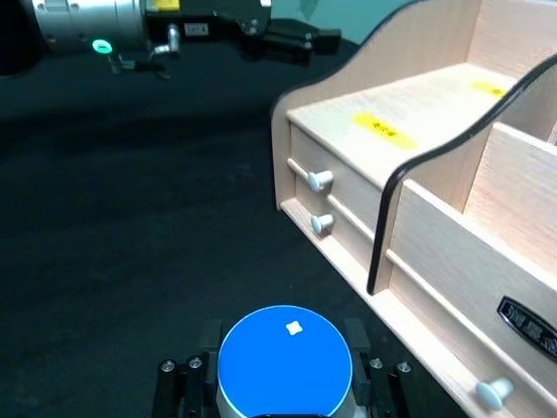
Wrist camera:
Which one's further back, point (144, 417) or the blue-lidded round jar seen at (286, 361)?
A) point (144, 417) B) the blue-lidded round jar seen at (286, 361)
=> A
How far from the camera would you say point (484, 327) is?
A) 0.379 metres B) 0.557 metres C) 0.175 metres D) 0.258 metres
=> C
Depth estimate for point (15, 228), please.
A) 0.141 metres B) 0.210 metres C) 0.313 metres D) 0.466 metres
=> C
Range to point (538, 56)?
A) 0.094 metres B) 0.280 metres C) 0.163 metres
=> B
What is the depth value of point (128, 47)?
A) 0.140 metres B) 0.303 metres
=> B
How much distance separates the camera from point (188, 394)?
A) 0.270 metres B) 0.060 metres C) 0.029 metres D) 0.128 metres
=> D
